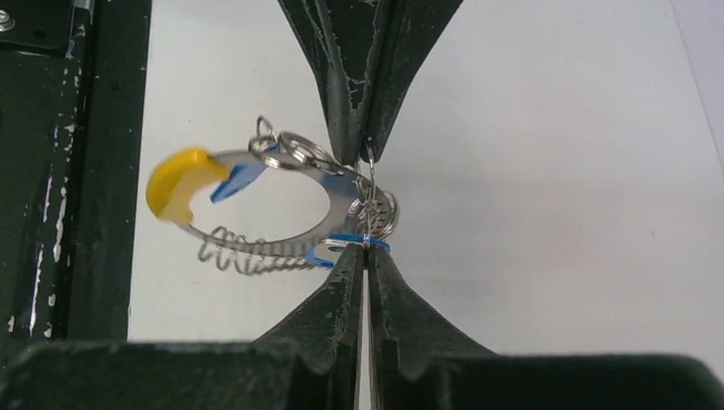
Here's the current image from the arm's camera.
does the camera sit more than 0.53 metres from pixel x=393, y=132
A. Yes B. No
B
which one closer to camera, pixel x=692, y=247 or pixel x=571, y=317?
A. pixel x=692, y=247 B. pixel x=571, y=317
B
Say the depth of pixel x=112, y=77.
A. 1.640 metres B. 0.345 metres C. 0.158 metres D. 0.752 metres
B
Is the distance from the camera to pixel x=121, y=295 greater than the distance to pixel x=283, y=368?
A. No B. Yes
B
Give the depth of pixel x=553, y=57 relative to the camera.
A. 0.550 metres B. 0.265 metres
A
